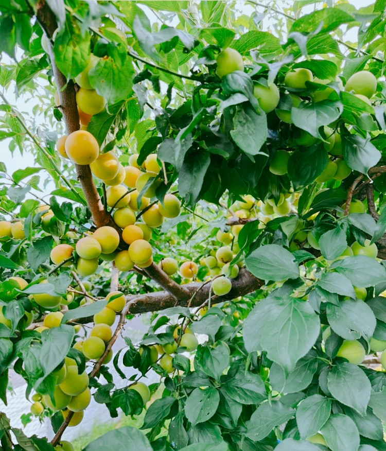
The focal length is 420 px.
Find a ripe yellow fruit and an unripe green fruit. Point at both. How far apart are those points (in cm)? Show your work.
Ripe yellow fruit: at (82, 147), depth ≈ 52.8 cm
Unripe green fruit: at (362, 83), depth ≈ 49.1 cm
Offset across the image ≈ 34.1 cm
Depth offset = 52.8 − 49.1 = 3.7 cm
Total distance = √(offset across the image² + depth offset²) = √(34.1² + 3.7²) = 34.3 cm
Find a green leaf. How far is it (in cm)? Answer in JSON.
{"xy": [282, 330], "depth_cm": 40.3}
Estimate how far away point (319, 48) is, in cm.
48.5
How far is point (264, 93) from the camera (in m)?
0.452
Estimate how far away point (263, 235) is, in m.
0.647
